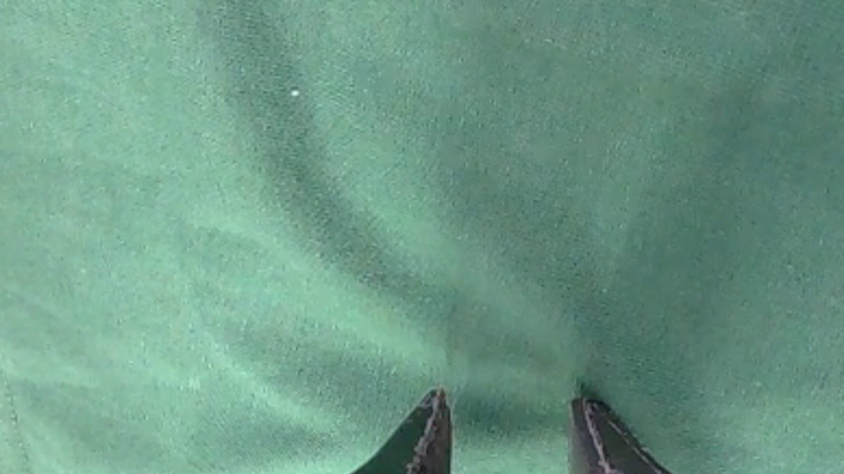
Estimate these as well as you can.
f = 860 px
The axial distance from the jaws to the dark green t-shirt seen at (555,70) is 0.023 metres.
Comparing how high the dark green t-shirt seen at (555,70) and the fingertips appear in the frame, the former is higher.
